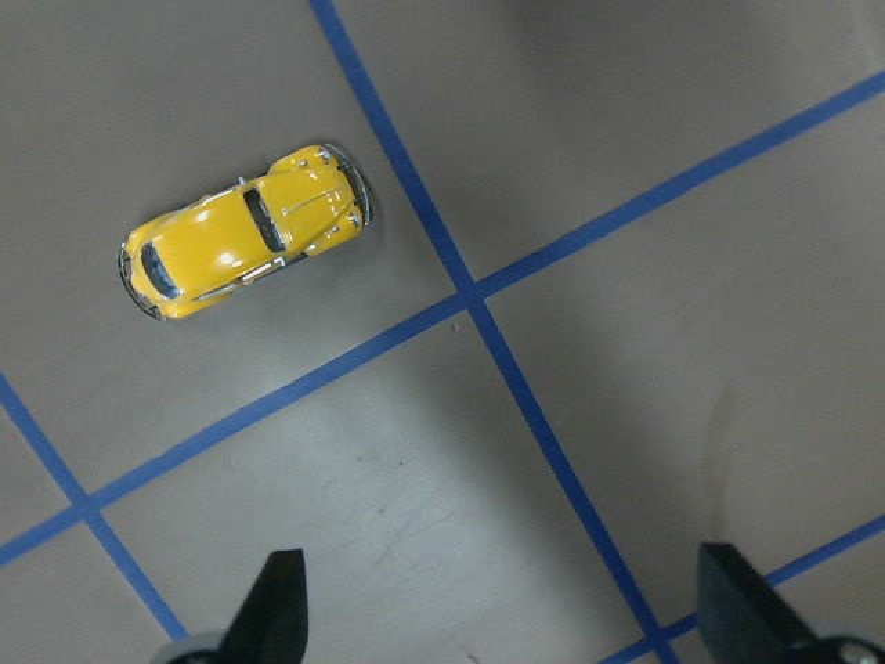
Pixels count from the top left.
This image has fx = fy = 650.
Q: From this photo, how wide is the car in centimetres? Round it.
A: Around 4 centimeters, I'd say.
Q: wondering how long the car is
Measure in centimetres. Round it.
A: Around 13 centimeters, longest side.
